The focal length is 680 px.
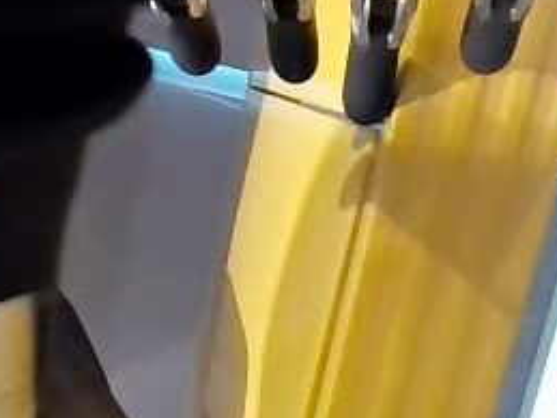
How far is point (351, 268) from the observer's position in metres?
0.238

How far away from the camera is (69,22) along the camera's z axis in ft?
0.216

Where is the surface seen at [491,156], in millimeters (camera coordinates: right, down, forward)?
(65, -16, 204)

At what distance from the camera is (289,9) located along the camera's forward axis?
0.147 meters

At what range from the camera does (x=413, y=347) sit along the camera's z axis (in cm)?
21.2

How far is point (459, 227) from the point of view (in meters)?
0.201

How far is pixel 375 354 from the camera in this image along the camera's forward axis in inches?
8.76

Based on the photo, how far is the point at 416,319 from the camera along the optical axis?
0.210 metres

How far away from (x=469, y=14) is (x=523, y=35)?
7.2 centimetres

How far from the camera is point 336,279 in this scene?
0.248m

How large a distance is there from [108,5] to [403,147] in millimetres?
149

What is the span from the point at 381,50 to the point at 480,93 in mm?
68

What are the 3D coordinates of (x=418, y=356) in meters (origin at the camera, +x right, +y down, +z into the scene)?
(0.044, 0.047, 0.211)

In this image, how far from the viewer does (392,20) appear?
0.138 meters

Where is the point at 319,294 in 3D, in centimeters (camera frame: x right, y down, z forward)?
(1.6, 3.3, 26.3)
